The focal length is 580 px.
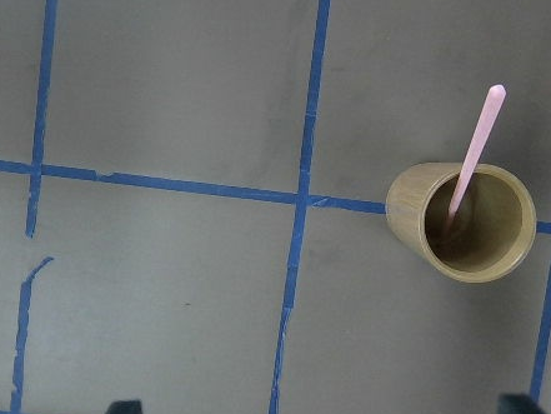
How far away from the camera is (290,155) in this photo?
527 mm

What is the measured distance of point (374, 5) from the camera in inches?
20.14

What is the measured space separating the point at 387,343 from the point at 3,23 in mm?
459

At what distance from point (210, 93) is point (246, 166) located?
2.93 inches

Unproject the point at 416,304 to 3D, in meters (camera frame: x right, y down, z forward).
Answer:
(0.131, 0.091, 0.538)

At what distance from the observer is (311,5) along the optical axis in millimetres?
513

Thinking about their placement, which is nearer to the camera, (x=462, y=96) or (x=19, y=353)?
(x=462, y=96)

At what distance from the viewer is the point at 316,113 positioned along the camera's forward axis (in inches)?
20.56

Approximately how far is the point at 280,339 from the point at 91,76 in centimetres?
29.8

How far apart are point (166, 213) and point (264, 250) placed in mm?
97

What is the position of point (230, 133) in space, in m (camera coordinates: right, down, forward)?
(-0.041, -0.067, 0.526)

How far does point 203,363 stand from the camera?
1.799 ft

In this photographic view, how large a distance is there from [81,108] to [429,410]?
1.407ft

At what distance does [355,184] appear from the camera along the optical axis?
52.8cm

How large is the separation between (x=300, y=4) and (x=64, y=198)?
27.9 centimetres

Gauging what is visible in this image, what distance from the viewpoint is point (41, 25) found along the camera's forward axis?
1.707 feet

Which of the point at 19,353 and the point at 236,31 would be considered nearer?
the point at 236,31

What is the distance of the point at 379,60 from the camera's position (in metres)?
0.52

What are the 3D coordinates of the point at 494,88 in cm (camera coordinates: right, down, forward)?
(11.8, -6.4, 31.1)

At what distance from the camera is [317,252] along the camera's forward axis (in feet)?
1.75
